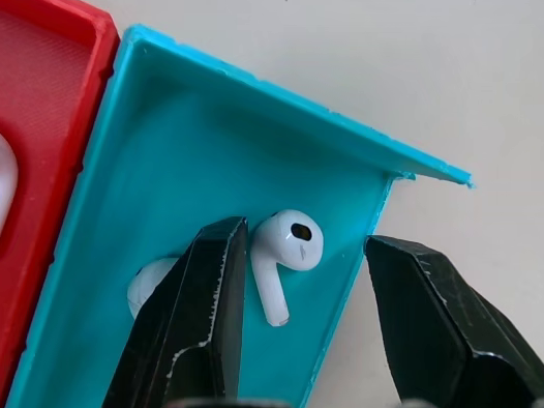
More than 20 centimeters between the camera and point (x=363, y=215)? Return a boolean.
false
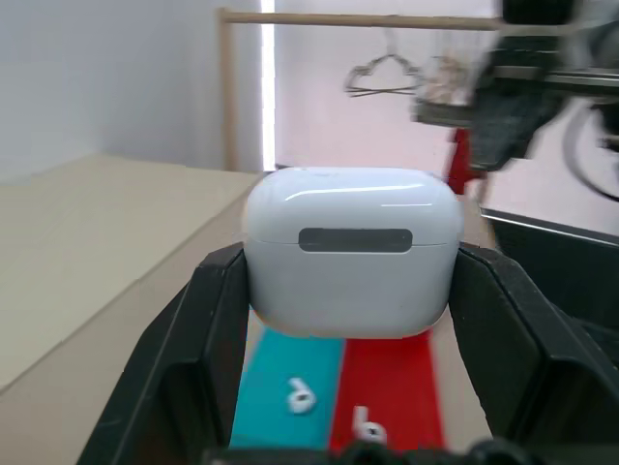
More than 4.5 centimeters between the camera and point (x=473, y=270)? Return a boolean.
true
